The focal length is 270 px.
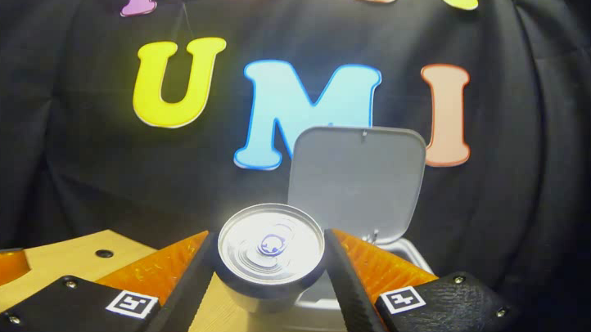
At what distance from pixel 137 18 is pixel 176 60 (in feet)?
0.92

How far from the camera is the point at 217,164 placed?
628 millimetres

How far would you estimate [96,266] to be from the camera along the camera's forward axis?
46.1cm

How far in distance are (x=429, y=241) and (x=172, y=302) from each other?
2.270 feet

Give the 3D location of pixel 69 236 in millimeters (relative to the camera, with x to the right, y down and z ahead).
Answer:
(-802, 353, 655)

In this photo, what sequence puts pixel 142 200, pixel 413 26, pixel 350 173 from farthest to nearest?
1. pixel 142 200
2. pixel 413 26
3. pixel 350 173

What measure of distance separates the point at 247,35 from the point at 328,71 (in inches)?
9.82

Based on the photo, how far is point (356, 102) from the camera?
0.59 metres

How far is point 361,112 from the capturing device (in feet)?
1.95

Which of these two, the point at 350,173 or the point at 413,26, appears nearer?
the point at 350,173

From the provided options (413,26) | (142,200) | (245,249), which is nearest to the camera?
(245,249)

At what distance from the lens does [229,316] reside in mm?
451

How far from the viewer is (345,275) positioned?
4.42 inches

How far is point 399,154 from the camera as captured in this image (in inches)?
14.24

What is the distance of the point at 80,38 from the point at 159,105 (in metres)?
0.56

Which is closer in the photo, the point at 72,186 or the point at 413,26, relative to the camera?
the point at 413,26

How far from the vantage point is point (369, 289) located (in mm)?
95

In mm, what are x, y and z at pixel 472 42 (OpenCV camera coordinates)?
(542, -376, 557)

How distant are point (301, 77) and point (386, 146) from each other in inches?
13.61

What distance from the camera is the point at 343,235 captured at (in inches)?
5.90

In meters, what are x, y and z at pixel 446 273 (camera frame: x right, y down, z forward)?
(0.448, 0.384, 0.622)

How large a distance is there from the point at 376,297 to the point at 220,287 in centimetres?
57.6

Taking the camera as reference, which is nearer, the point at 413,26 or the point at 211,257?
the point at 211,257
